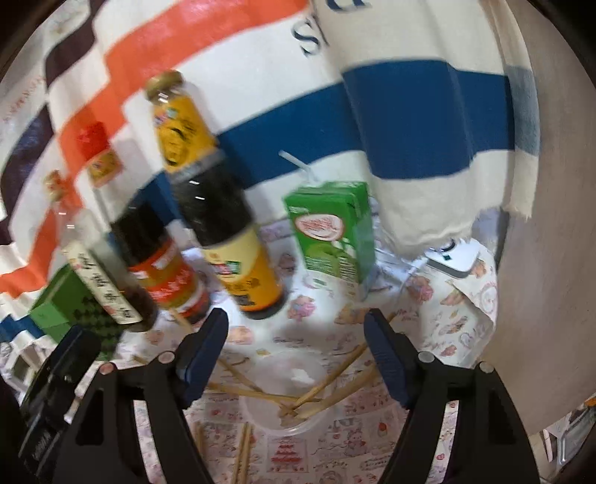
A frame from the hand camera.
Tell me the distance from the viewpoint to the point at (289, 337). 219 millimetres
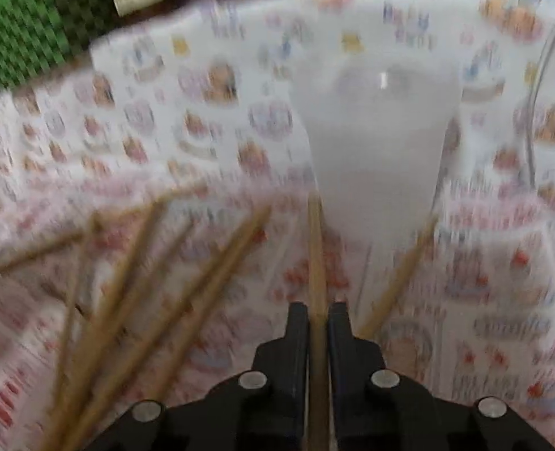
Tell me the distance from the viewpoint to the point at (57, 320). 210 millimetres
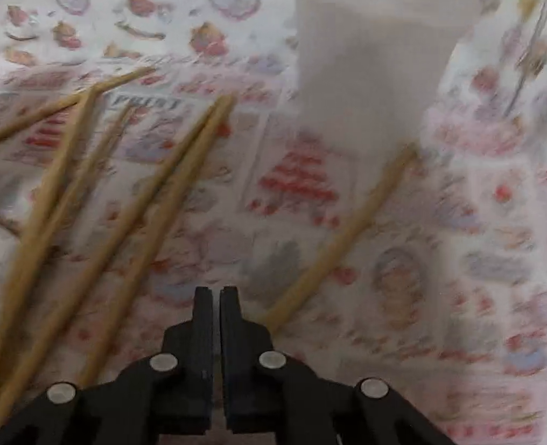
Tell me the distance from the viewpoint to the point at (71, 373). 110 millimetres
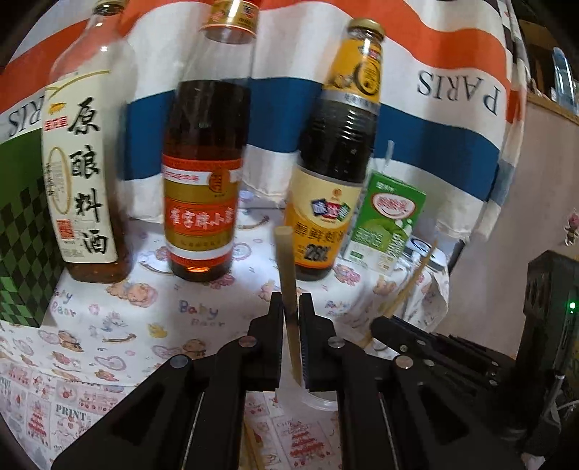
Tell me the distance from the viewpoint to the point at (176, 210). 139 millimetres
